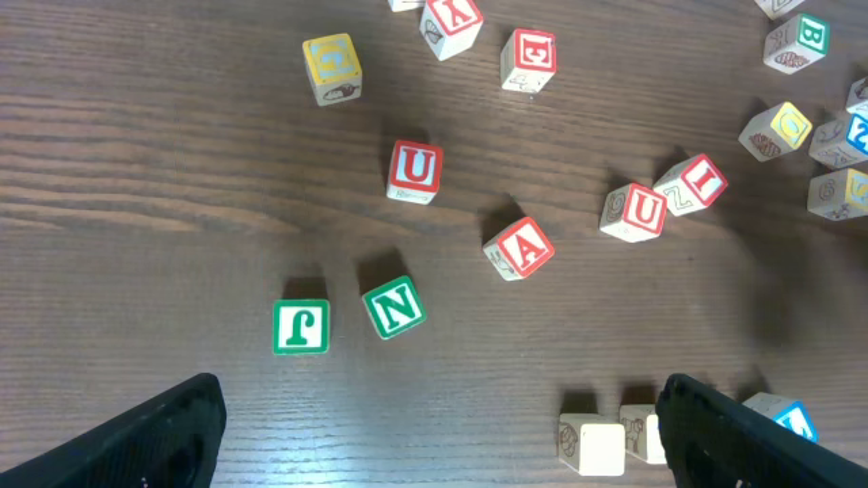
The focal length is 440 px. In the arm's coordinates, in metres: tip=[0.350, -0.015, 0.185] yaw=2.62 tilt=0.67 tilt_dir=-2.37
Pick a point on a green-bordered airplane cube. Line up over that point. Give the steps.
Green-bordered airplane cube: at (393, 304)
Spot straight below the gripper: (371, 349)
Error right in the picture ≈ 0.010 m
Error up in the picture ≈ 0.028 m
Picture right, in the arm's axes = (cos(yaw), sin(yaw)) = (cos(2.62), sin(2.62)) = (-0.867, 0.498)
Picture up, in the arm's axes = (-sin(yaw), cos(yaw)) = (-0.498, -0.867)
Move = error right · picture right + error up · picture up = 0.010 · (-0.867, 0.498) + 0.028 · (-0.498, -0.867) = (-0.023, -0.019) m
Goal = tip + move = (0.350, -0.015) + (-0.023, -0.019) = (0.327, -0.034) m
Length of the move = √((-0.023)² + (-0.019)²) = 0.030 m
Lined up before the move (within 0.02 m)? 0.030 ≥ 0.02, so no
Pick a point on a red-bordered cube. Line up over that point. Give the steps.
Red-bordered cube: at (634, 210)
Spot straight below the gripper: (371, 349)
Error right in the picture ≈ 0.172 m
Error up in the picture ≈ 0.093 m
Picture right, in the arm's axes = (cos(yaw), sin(yaw)) = (cos(2.62), sin(2.62)) = (-0.867, 0.498)
Picture up, in the arm's axes = (-sin(yaw), cos(yaw)) = (-0.498, -0.867)
Move = error right · picture right + error up · picture up = 0.172 · (-0.867, 0.498) + 0.093 · (-0.498, -0.867) = (-0.195, 0.005) m
Goal = tip + move = (0.350, -0.015) + (-0.195, 0.005) = (0.155, -0.010) m
Length of the move = √((-0.195)² + 0.005²) = 0.195 m
Lined up before the move (within 0.02 m)? 0.195 ≥ 0.02, so no
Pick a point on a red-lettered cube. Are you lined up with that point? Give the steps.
Red-lettered cube: at (520, 250)
Spot straight below the gripper: (371, 349)
Error right in the picture ≈ 0.090 m
Error up in the picture ≈ 0.063 m
Picture right, in the arm's axes = (cos(yaw), sin(yaw)) = (cos(2.62), sin(2.62)) = (-0.867, 0.498)
Picture up, in the arm's axes = (-sin(yaw), cos(yaw)) = (-0.498, -0.867)
Move = error right · picture right + error up · picture up = 0.090 · (-0.867, 0.498) + 0.063 · (-0.498, -0.867) = (-0.109, -0.010) m
Goal = tip + move = (0.350, -0.015) + (-0.109, -0.010) = (0.241, -0.025) m
Length of the move = √((-0.109)² + (-0.010)²) = 0.109 m
Lined up (within 0.02 m)? 0.109 ≥ 0.02, so no
